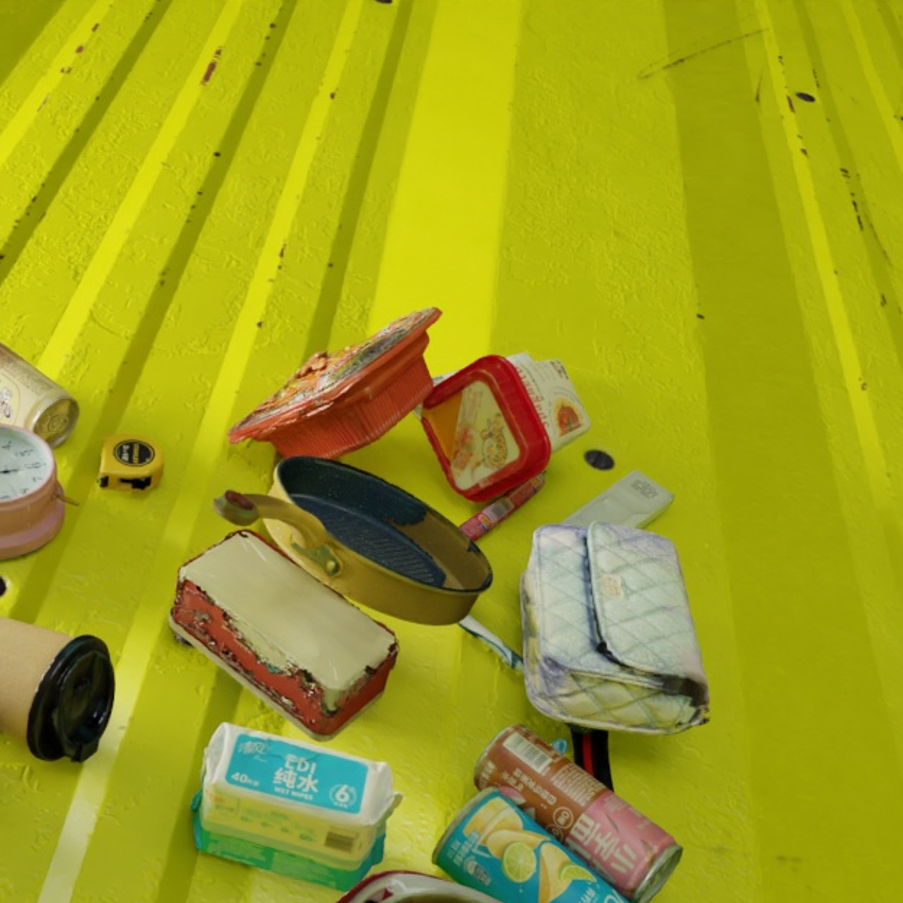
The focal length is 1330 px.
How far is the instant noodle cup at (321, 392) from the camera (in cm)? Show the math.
Opposite edges: (227, 434), (428, 345)
True size ~ 19.8 cm
Size in the image = sqrt((428 - 227)**2 + (434 - 345)**2) = 220 px
Distance from the camera = focal length * true size / size in the image = 1330 * 19.8 / 220 = 119.7 cm
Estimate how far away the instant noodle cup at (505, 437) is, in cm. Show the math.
Opposite edges: (435, 454), (573, 384)
True size ~ 14.3 cm
Size in the image = sqrt((573 - 435)**2 + (454 - 384)**2) = 155 px
Distance from the camera = focal length * true size / size in the image = 1330 * 14.3 / 155 = 122.7 cm
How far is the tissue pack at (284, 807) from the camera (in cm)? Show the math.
Opposite edges: (195, 793), (385, 843)
True size ~ 13.3 cm
Size in the image = sqrt((385 - 195)**2 + (843 - 793)**2) = 196 px
Distance from the camera = focal length * true size / size in the image = 1330 * 13.3 / 196 = 90.2 cm
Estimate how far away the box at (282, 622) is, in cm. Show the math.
Opposite edges: (188, 560), (375, 700)
True size ~ 17.6 cm
Size in the image = sqrt((375 - 188)**2 + (700 - 560)**2) = 234 px
Distance from the camera = focal length * true size / size in the image = 1330 * 17.6 / 234 = 100.0 cm
